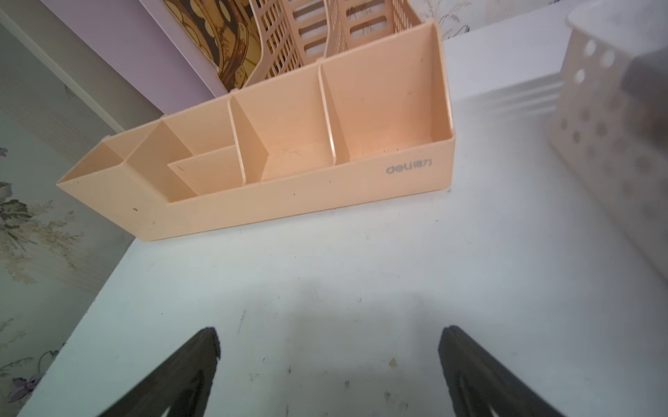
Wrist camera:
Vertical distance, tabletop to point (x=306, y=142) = 3.7 centimeters.
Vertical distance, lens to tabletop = 15.1 centimeters.
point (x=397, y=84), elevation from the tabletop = 6.3 centimeters.
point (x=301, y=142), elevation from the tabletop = 3.8 centimeters.
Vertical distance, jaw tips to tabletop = 5.2 centimeters.
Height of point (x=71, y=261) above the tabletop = 1.8 centimeters.
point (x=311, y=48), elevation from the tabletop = 4.2 centimeters.
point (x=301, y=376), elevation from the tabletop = 0.0 centimeters.
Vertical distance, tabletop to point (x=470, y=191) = 0.0 centimeters.
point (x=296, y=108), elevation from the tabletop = 6.9 centimeters.
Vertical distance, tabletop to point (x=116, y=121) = 10.5 centimeters.
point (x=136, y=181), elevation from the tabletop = 7.5 centimeters.
